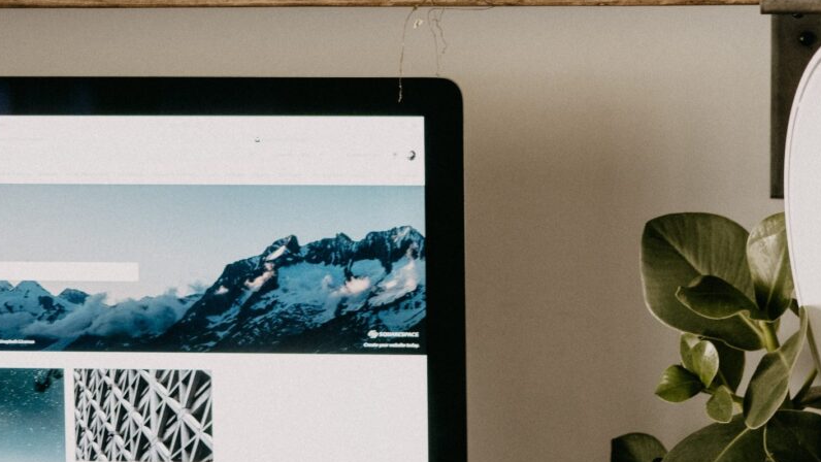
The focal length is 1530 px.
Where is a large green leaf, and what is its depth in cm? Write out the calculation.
Location: (693, 261)
Edges: (667, 216), (737, 348)
Apparent span = √((737 - 667)² + (348 - 216)²) = 149 px
Actual span ≈ 8.9 cm
Depth = focal length × actual span / apparent span = 1530 × 8.9 / 149 = 91.4 cm
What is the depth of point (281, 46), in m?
1.070
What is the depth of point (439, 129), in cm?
85.8
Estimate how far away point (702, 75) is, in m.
1.051
